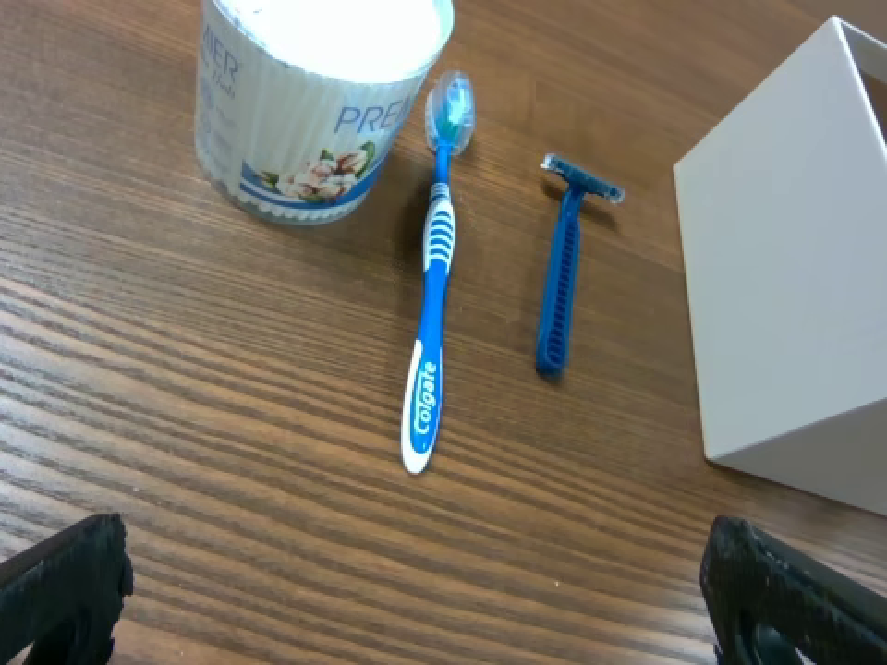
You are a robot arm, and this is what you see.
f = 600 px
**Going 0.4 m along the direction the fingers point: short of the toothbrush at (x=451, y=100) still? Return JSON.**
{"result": false}

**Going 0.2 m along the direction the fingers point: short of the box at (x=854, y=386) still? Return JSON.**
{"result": false}

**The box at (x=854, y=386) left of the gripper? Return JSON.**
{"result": false}

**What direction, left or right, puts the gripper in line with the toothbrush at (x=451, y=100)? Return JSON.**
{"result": "right"}

